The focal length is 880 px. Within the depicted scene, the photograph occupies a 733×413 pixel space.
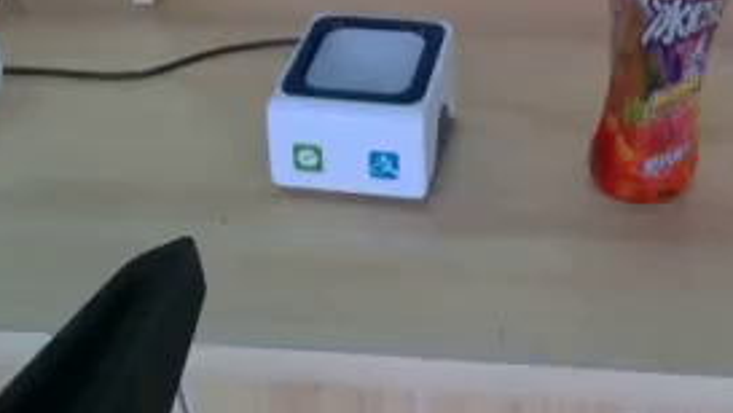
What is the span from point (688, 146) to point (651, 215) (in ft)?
0.156

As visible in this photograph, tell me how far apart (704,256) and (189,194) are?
0.311 metres

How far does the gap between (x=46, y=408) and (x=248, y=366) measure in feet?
1.126

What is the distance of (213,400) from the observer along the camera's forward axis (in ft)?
1.445

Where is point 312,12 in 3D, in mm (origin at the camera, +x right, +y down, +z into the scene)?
(-41, -157, 747)

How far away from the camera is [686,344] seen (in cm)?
42.1

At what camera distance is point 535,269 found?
18.79 inches

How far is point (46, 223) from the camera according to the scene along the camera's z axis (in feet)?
1.795

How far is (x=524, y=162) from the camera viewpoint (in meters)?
0.564

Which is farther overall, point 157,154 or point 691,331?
point 157,154

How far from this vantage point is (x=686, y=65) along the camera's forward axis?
1.494ft

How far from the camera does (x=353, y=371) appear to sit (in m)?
0.421

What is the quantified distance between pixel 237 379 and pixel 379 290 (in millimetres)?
90

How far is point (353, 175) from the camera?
51.4 centimetres

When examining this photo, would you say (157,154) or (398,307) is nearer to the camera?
(398,307)

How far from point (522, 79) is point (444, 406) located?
0.309 meters

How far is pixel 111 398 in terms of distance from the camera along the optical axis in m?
0.094

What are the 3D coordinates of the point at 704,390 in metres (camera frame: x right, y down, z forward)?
(0.161, 0.087, 0.395)

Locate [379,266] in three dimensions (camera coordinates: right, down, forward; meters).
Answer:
(0.008, 0.034, 0.488)

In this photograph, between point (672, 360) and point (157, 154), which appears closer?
point (672, 360)

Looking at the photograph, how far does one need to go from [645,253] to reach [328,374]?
194 millimetres
